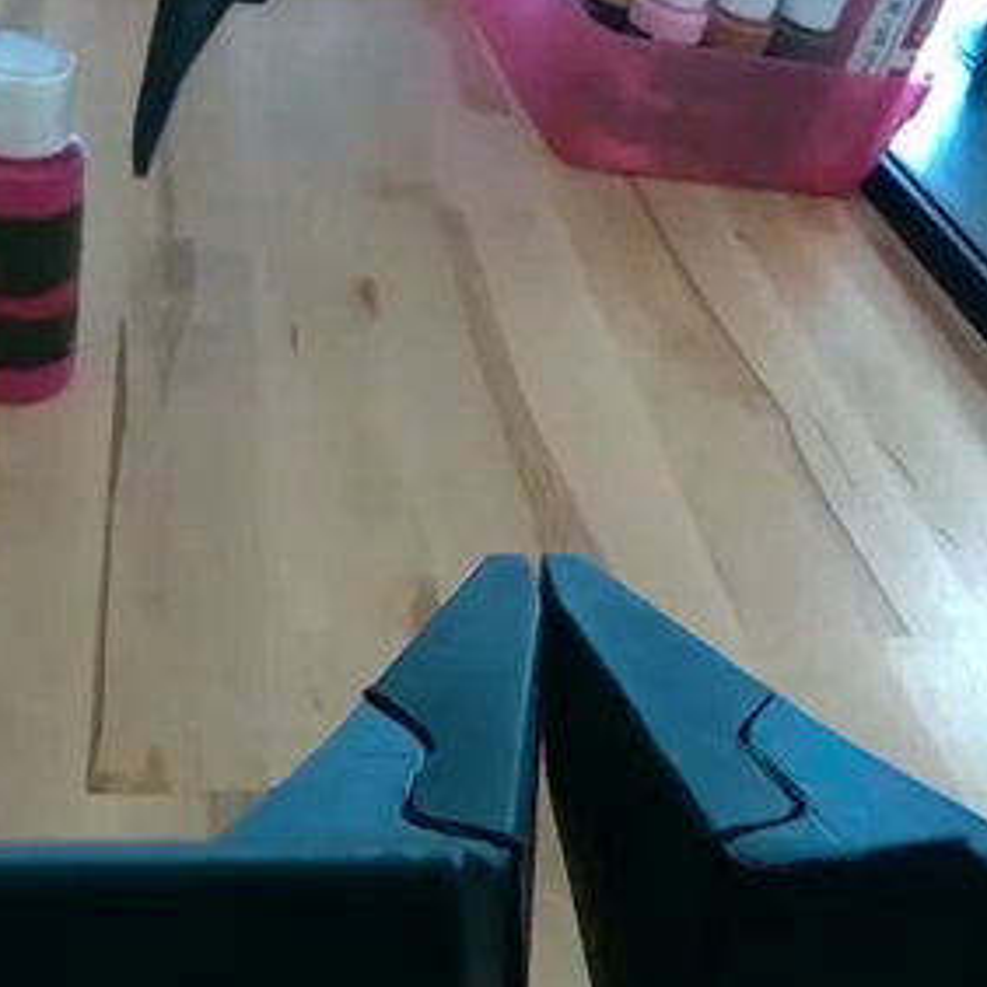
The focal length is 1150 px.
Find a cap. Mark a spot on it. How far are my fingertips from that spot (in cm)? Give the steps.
Where the fingertips would meet: at (561, 614), depth ≈ 10.9 cm
Cap: at (12, 71), depth ≈ 26.8 cm
Forward = object depth − fingertip depth = 26.8 − 10.9 = 15.9 cm
Right of the fingertips ≈ -11.4 cm
Down from the fingertips ≈ -10.0 cm
Distance = √(forward² + right² + down²) = √(15.9² + (-11.4)² + (-10.0)²) = 22.0 cm
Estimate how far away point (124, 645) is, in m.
0.272
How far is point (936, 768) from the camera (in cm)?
30.2
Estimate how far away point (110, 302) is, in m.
0.370
